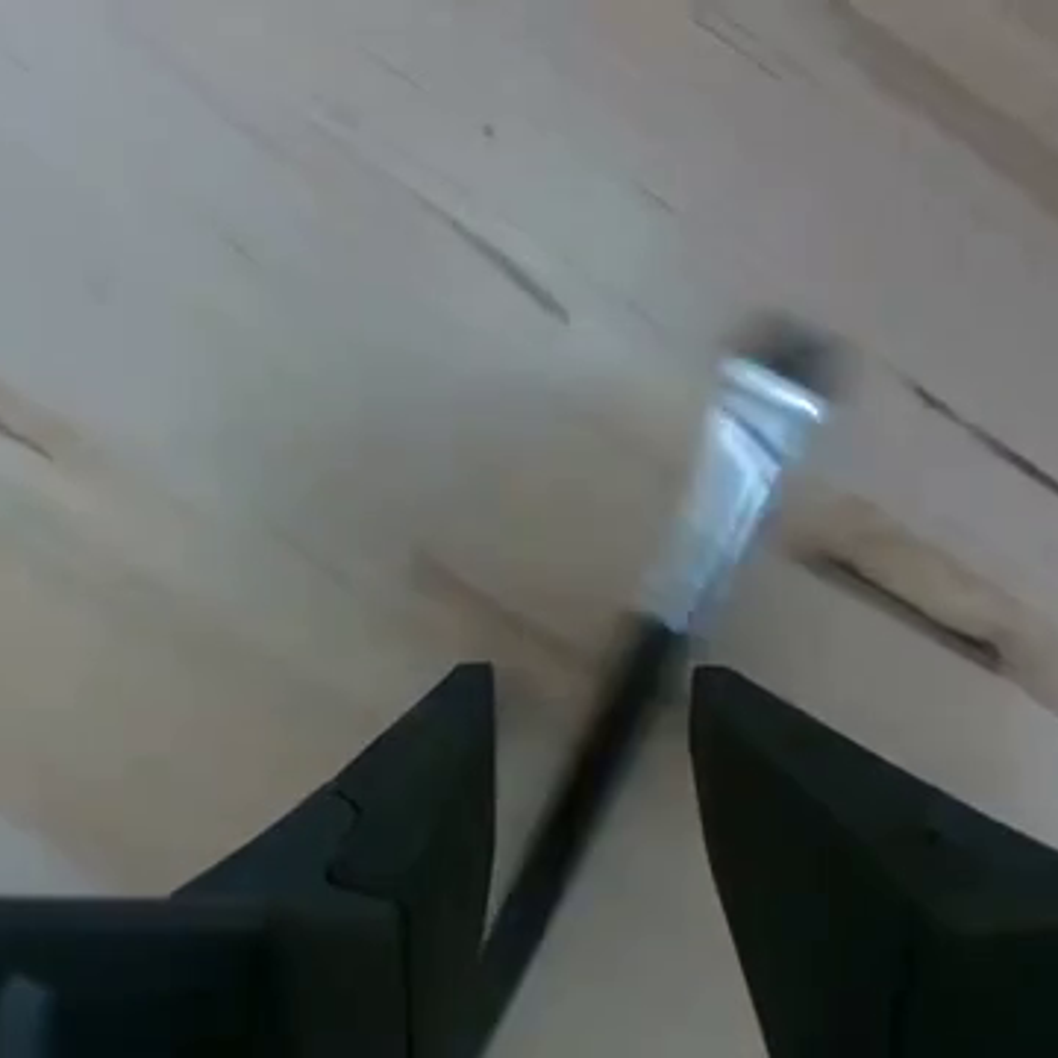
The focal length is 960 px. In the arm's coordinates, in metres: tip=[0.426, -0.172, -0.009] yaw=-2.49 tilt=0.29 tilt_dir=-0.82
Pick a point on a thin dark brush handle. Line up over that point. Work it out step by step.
Thin dark brush handle: pixel (633, 692)
Where the gripper would land: (595, 696)
Gap right in the picture ≈ 0.004 m
Gap up in the picture ≈ 0.001 m
Picture right, in the arm's axes = (cos(yaw), sin(yaw)) = (cos(-2.49), sin(-2.49)) = (-0.795, -0.606)
Picture up, in the arm's axes = (-sin(yaw), cos(yaw)) = (0.606, -0.795)
Move = gap right · picture right + gap up · picture up = 0.004 · (-0.795, -0.606) + 0.001 · (0.606, -0.795) = (-0.003, -0.003) m
New position = tip + move = (0.426, -0.172) + (-0.003, -0.003) = (0.423, -0.175) m
Distance to move = √((-0.003)² + (-0.003)²) = 0.004 m
Lined up already (within 0.02 m)? 0.004 < 0.02, so yes
